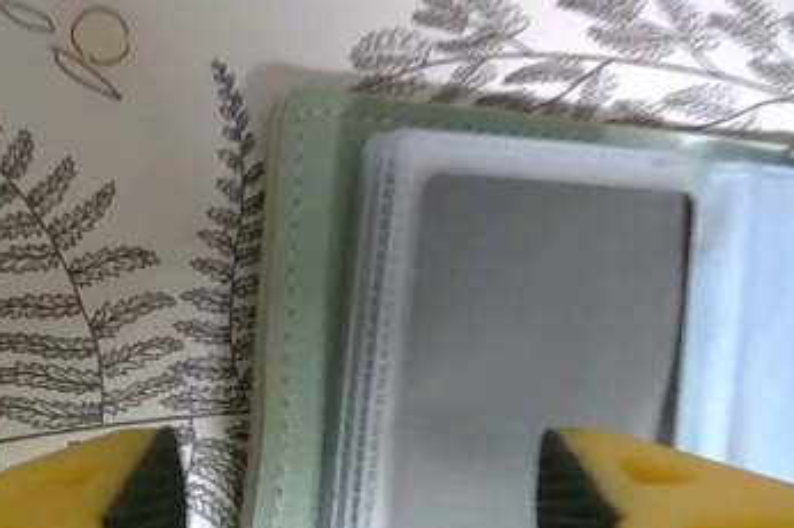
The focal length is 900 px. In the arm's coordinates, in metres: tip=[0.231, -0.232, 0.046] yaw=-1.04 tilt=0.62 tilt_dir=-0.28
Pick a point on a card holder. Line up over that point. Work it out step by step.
Card holder: at (297, 281)
Going straight down, the gripper lands at: (258, 389)
Error right in the image ≈ 0.007 m
Error up in the image ≈ 0.014 m
Image right, in the arm's axes = (cos(yaw), sin(yaw)) = (cos(-1.04), sin(-1.04)) = (0.506, -0.862)
Image up, in the arm's axes = (-sin(yaw), cos(yaw)) = (0.862, 0.506)
Move = error right * image right + error up * image up = 0.007 * (0.506, -0.862) + 0.014 * (0.862, 0.506) = (0.016, 0.001) m
Target = tip + move = (0.231, -0.232) + (0.016, 0.001) = (0.247, -0.231) m
Length of the move = sqrt(0.016^2 + 0.001^2) = 0.016 m
Lined up before moving (within 0.02 m)? 0.016 < 0.02, so yes
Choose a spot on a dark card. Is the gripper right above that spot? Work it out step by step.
Dark card: at (551, 350)
Going straight down, the gripper lands at: (258, 389)
Error right in the image ≈ 0.046 m
Error up in the image ≈ 0.001 m
Image right, in the arm's axes = (cos(yaw), sin(yaw)) = (cos(-1.04), sin(-1.04)) = (0.506, -0.862)
Image up, in the arm's axes = (-sin(yaw), cos(yaw)) = (0.862, 0.506)
Move = error right * image right + error up * image up = 0.046 * (0.506, -0.862) + 0.001 * (0.862, 0.506) = (0.024, -0.039) m
Target = tip + move = (0.231, -0.232) + (0.024, -0.039) = (0.255, -0.271) m
Length of the move = sqrt(0.024^2 + (-0.039)^2) = 0.046 m
Lined up (within 0.02 m)? 0.046 >= 0.02, so no
